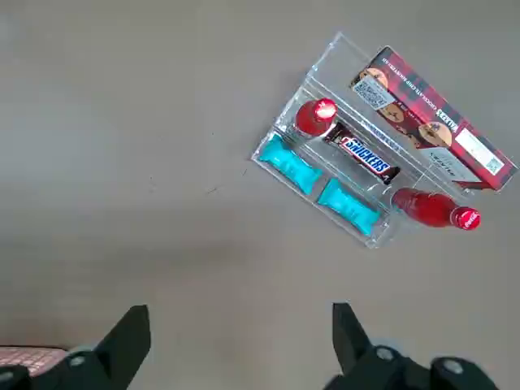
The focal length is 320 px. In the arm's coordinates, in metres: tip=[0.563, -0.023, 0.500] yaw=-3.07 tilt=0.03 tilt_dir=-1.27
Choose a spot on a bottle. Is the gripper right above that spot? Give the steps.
Bottle: at (435, 210)
Spot straight below the gripper: (259, 202)
Error right in the picture ≈ 0.249 m
Error up in the picture ≈ 0.008 m (measured in the arm's xy plane; from this camera angle, the point appears below the landing spot)
Picture right, in the arm's axes = (cos(yaw), sin(yaw)) = (cos(-3.07), sin(-3.07)) = (-0.997, -0.072)
Picture up, in the arm's axes = (-sin(yaw), cos(yaw)) = (0.072, -0.997)
Move = error right × picture right + error up × picture up = 0.249 × (-0.997, -0.072) + 0.008 × (0.072, -0.997) = (-0.248, -0.026) m
Goal = tip + move = (0.563, -0.023) + (-0.248, -0.026) = (0.315, -0.049) m
Distance to move = √((-0.248)² + (-0.026)²) = 0.249 m
Lined up (within 0.02 m)? 0.249 ≥ 0.02, so no
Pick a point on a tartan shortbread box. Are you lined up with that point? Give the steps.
Tartan shortbread box: at (444, 137)
Spot straight below the gripper: (259, 202)
Error right in the picture ≈ 0.241 m
Error up in the picture ≈ 0.106 m
Picture right, in the arm's axes = (cos(yaw), sin(yaw)) = (cos(-3.07), sin(-3.07)) = (-0.997, -0.072)
Picture up, in the arm's axes = (-sin(yaw), cos(yaw)) = (0.072, -0.997)
Move = error right × picture right + error up × picture up = 0.241 × (-0.997, -0.072) + 0.106 × (0.072, -0.997) = (-0.233, -0.123) m
Goal = tip + move = (0.563, -0.023) + (-0.233, -0.123) = (0.330, -0.146) m
Distance to move = √((-0.233)² + (-0.123)²) = 0.263 m
Lined up (within 0.02 m)? 0.263 ≥ 0.02, so no
